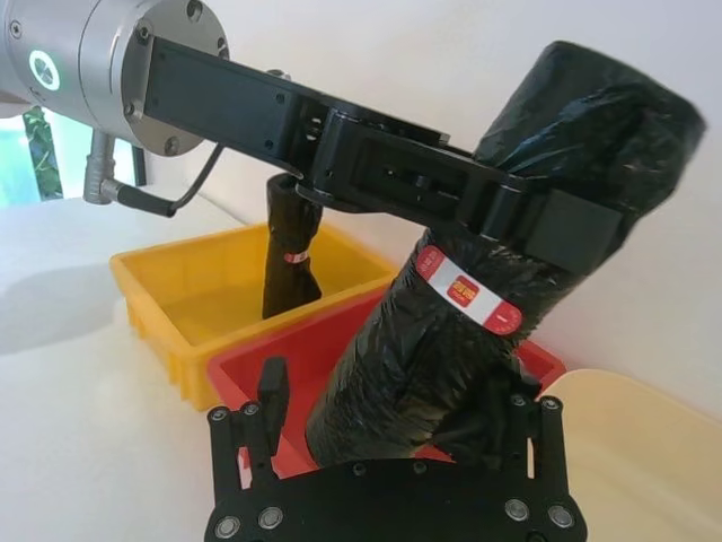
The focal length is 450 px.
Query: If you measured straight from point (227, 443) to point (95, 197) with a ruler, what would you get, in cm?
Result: 12.4
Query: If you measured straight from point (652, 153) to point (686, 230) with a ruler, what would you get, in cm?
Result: 27.1
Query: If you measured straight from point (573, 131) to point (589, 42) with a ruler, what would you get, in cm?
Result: 26.5
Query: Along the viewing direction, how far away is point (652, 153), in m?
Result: 0.095
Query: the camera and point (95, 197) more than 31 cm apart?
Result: No
